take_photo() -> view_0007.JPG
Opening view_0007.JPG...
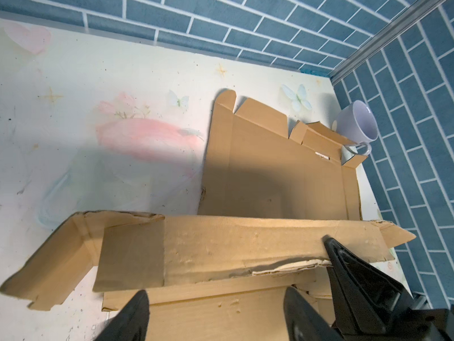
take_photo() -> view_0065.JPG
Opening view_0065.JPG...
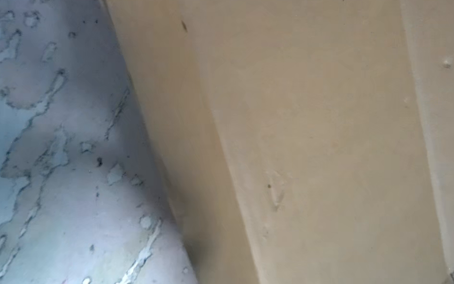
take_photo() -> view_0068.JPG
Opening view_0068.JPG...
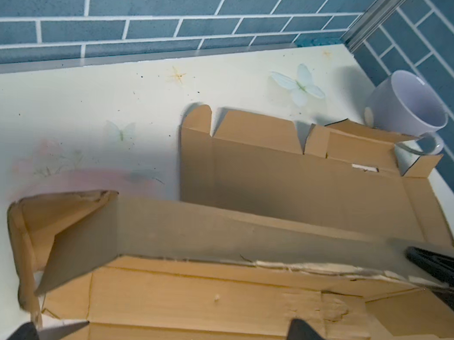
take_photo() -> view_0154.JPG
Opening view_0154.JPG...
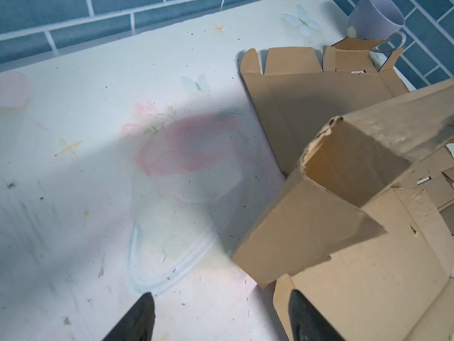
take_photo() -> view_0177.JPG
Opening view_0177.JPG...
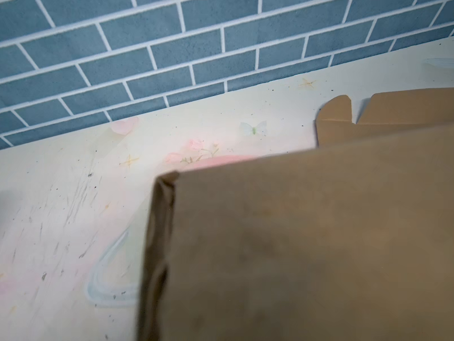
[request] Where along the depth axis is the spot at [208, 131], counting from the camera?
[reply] About 31.1 cm
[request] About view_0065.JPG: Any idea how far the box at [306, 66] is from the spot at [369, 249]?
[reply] About 10.8 cm
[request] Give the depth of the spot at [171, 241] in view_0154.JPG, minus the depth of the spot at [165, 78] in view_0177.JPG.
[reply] -15.2 cm
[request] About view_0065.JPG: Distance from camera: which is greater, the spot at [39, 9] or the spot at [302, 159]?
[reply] The spot at [302, 159]
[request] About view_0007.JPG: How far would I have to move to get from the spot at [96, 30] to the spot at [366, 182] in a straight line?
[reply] About 79.9 cm
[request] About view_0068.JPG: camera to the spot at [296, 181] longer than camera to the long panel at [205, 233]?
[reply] Yes
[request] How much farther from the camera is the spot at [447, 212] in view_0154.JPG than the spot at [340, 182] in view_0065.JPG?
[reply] 21.7 cm
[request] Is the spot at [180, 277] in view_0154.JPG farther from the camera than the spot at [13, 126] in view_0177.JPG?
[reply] No
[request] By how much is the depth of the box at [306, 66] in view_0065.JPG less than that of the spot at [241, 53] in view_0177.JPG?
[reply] 20.3 cm
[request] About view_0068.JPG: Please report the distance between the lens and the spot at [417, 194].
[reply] About 60.6 cm
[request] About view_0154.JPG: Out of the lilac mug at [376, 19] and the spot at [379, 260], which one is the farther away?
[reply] The lilac mug at [376, 19]
